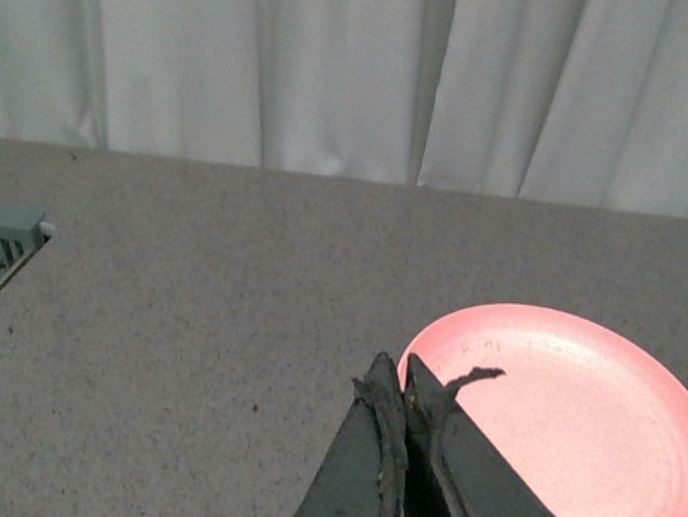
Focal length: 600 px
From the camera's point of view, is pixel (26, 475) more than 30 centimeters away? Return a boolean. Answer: true
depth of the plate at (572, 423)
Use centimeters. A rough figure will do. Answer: approx. 45 centimeters
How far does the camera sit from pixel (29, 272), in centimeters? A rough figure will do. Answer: approx. 56 centimeters
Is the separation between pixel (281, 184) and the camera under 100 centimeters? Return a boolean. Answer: true
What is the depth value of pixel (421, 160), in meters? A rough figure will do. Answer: approx. 0.73 meters
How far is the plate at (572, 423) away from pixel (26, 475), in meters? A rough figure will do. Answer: approx. 0.39 meters
